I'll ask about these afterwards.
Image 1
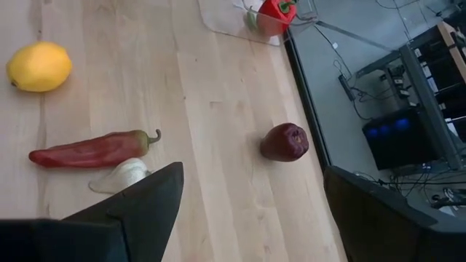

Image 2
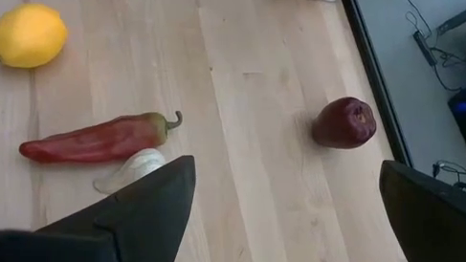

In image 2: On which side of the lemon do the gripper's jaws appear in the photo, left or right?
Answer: right
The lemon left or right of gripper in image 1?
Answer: left
